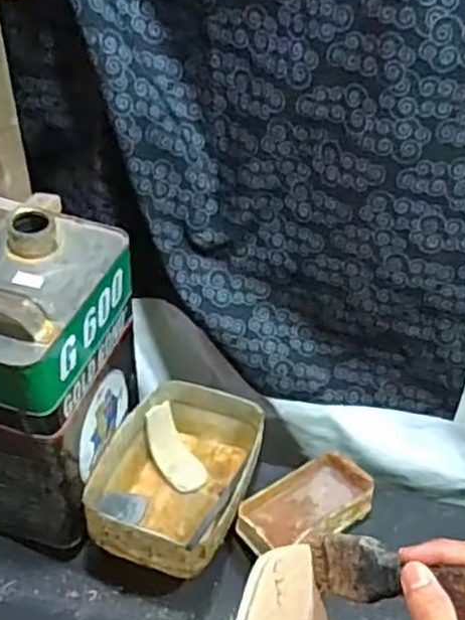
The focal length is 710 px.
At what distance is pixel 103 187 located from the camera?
799 mm

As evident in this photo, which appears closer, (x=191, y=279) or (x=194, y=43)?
(x=194, y=43)

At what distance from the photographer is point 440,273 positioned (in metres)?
0.71

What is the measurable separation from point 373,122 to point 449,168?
0.08 metres

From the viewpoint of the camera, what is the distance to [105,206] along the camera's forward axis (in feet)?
2.66

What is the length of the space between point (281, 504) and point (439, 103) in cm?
38.4

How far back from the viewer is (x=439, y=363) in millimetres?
782

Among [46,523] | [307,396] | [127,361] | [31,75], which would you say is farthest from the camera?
[307,396]

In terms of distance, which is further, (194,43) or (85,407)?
(194,43)

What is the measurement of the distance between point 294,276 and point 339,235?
0.278 ft

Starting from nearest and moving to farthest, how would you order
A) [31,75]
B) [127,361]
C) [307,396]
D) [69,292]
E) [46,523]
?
[69,292], [46,523], [127,361], [31,75], [307,396]

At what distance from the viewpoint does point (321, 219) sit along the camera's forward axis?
0.73 meters

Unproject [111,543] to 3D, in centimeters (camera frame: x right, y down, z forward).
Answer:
(-10.2, 19.6, 58.1)

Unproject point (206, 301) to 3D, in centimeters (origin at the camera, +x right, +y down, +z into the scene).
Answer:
(-2.9, -0.8, 80.7)

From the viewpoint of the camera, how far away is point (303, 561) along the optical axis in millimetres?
433

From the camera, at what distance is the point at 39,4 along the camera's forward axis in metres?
0.70

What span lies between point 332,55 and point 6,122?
341 mm

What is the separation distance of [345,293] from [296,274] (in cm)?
6.0

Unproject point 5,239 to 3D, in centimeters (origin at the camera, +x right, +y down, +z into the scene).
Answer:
(-17.9, -5.4, 57.7)

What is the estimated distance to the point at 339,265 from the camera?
748mm

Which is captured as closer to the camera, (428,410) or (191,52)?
(191,52)

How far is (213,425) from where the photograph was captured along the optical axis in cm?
73.1

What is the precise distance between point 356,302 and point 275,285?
96 millimetres
